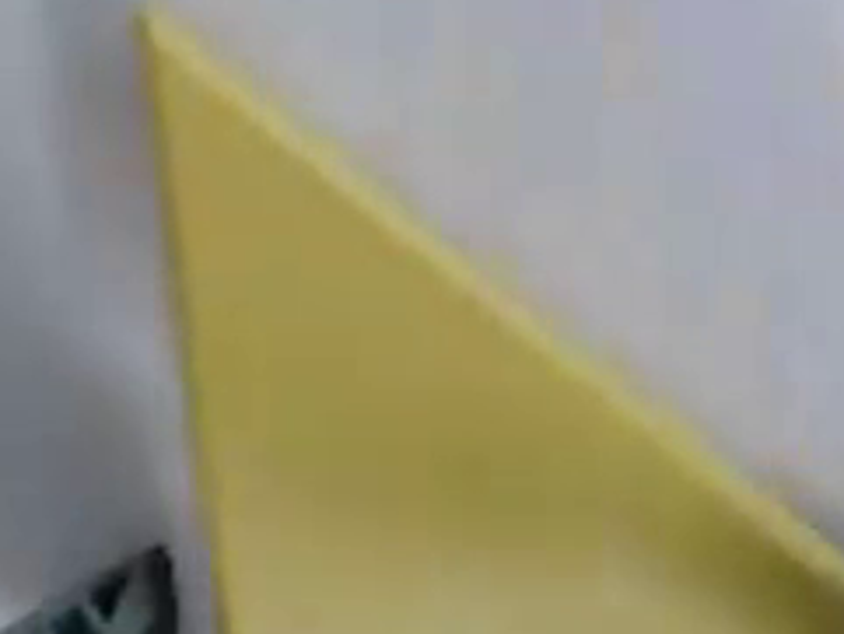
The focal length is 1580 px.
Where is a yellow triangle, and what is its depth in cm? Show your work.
Position in the image: (520, 625)
Edges: (218, 594), (787, 515)
Size in pixels = √((787 − 218)² + (594 − 515)²) = 574 px
Real size ≈ 4.5 cm
Distance from the camera = focal length × real size ÷ size in pixels = 1580 × 4.5 ÷ 574 = 12.4 cm
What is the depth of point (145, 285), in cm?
11.6
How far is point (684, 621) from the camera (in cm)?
12.3
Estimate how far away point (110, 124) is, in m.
0.113
